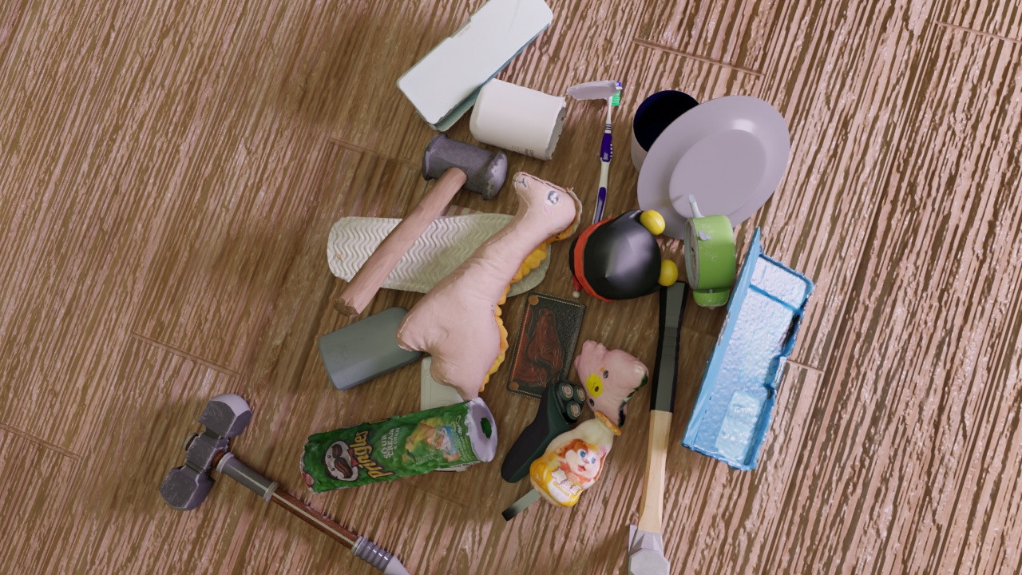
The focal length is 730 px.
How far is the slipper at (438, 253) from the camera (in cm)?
88.0
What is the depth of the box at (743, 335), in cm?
77.9
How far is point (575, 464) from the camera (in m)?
0.762
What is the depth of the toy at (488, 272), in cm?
84.1
